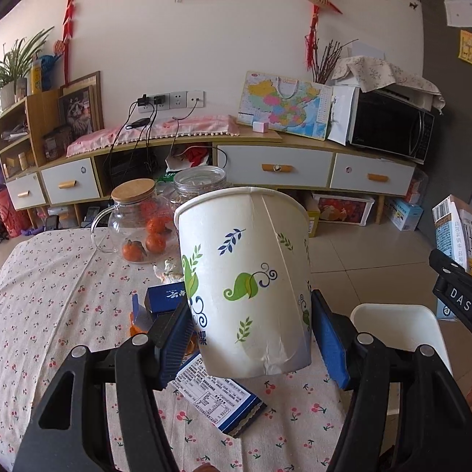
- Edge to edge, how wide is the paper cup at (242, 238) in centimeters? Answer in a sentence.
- To fit around the paper cup at (242, 238), the fingers should spread 5.8 cm.
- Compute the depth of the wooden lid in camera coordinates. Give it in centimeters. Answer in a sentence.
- Seen from the camera, the wooden lid lies at a depth of 34.1 cm.
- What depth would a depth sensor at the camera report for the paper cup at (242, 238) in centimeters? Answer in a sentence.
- The range from the camera to the paper cup at (242, 238) is 9.1 cm.
